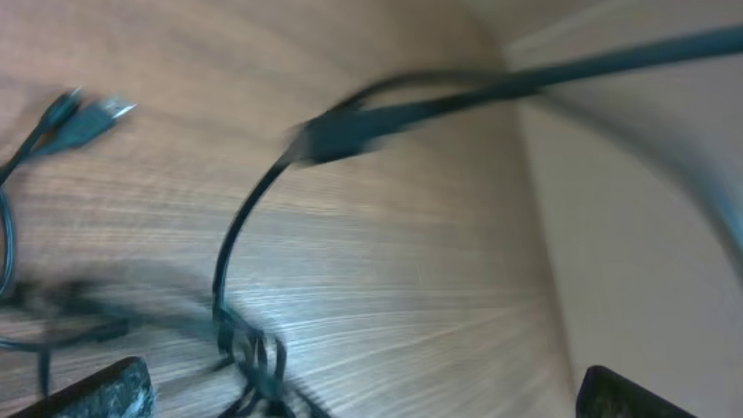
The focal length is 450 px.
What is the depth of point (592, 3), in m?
0.805
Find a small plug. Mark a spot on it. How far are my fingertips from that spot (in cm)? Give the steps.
Where the fingertips would meet: pixel (366, 384), depth ≈ 9.5 cm
Small plug: pixel (91, 122), depth ≈ 23.3 cm
Ahead = object depth - fingertip depth = 23.3 - 9.5 = 13.8 cm
Right of the fingertips ≈ -14.7 cm
Down from the fingertips ≈ -8.9 cm
Straight-line distance = sqrt(ahead^2 + right^2 + down^2) = sqrt(13.8^2 + (-14.7)^2 + (-8.9)^2) = 22.0 cm
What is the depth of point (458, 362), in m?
0.485
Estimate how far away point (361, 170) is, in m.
0.413
